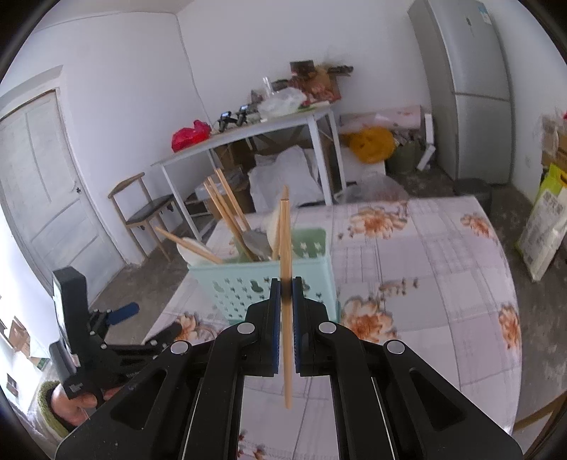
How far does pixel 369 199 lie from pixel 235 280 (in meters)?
1.150

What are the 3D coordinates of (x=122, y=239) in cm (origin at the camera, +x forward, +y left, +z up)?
(155.7, 145.5, -4.9)

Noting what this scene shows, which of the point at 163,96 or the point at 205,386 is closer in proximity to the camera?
the point at 205,386

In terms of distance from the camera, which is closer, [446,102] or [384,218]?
[384,218]

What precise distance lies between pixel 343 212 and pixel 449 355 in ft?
1.341

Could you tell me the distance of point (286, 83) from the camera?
63.81 inches

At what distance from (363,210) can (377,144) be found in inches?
46.08

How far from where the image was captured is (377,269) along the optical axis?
0.354 metres

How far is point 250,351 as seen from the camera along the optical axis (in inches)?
2.80

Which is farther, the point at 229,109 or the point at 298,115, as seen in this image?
the point at 229,109

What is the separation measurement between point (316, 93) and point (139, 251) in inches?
79.90

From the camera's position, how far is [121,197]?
151.7 cm

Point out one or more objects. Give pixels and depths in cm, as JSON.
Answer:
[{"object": "single wooden chopstick", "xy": [285, 255], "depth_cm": 12.6}, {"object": "flowered cloth", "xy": [425, 265], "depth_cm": 31.8}, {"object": "pale green utensil basket", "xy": [248, 283], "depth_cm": 25.8}]

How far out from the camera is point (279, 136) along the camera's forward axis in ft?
6.554

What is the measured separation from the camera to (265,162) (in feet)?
5.341

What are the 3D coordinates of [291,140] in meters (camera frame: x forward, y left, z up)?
(1.826, -0.058, 0.835)

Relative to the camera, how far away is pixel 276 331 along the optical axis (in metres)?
0.081

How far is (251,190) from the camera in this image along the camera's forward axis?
148.7cm
